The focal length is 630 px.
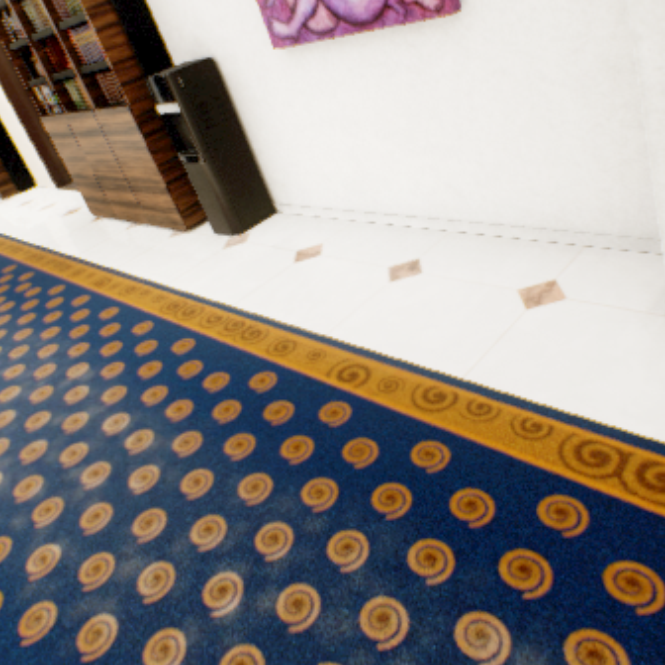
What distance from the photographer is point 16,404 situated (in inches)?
127

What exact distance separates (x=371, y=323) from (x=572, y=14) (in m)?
1.45

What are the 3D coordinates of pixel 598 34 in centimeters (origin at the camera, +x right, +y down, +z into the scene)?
(95, -106, 203)

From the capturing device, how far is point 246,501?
2.11 meters

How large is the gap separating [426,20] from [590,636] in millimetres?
2265

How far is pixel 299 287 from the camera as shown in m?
3.24

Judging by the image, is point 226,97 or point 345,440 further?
point 226,97

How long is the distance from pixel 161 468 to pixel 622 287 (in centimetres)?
180

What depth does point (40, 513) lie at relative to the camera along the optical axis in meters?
2.44

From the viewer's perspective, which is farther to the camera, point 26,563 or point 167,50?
point 167,50

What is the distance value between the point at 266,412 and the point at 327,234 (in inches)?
60.6

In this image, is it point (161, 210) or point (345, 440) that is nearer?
point (345, 440)

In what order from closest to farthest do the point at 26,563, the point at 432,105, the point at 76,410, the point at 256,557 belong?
the point at 256,557 < the point at 26,563 < the point at 432,105 < the point at 76,410

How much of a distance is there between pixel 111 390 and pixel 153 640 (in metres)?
1.40

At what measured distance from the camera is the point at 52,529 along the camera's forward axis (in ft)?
7.70

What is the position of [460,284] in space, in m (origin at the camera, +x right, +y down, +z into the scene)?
(0.57, -0.22, 2.73)

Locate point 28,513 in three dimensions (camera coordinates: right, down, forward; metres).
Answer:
(-1.05, 0.60, 2.47)

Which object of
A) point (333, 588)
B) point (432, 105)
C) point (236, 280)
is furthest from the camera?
point (236, 280)

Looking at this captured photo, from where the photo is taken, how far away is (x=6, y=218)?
23.2 ft

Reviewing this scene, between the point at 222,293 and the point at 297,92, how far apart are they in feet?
3.93

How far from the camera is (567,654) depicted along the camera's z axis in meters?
1.39

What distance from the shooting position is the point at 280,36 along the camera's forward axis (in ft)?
10.4

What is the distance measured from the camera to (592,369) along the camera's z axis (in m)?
2.02
